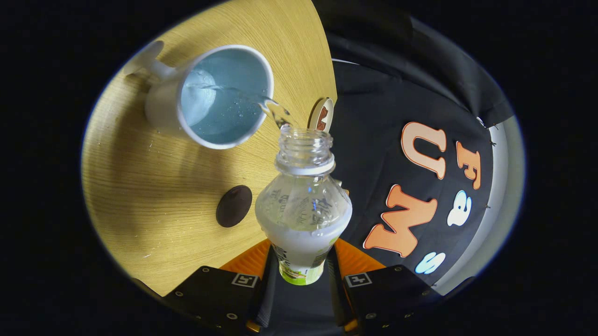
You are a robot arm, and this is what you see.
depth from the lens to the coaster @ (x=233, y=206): 272 mm
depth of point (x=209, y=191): 201 mm
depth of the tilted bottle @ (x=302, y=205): 80 mm
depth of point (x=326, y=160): 78 mm
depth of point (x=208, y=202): 205 mm
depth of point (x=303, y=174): 75 mm
